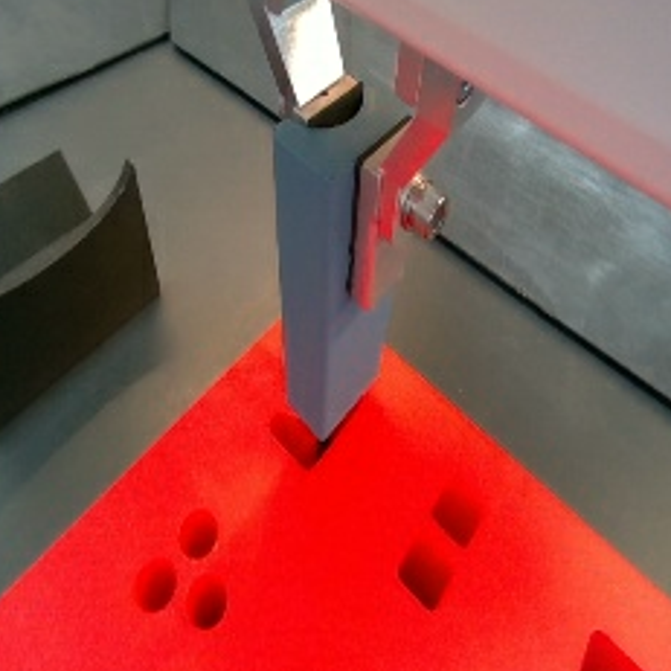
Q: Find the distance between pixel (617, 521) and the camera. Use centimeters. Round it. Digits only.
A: 25
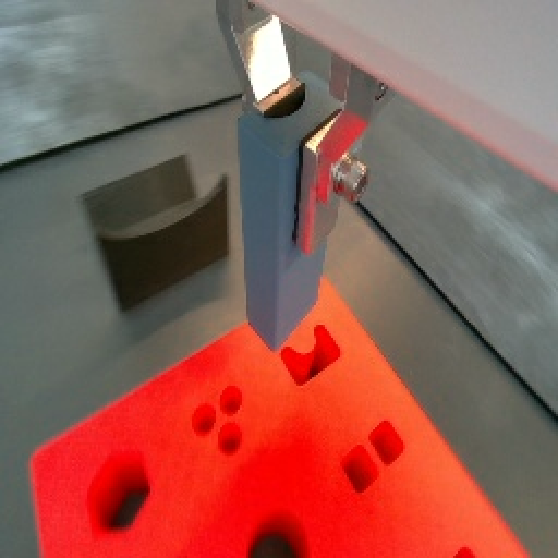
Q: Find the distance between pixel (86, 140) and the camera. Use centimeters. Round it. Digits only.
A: 45
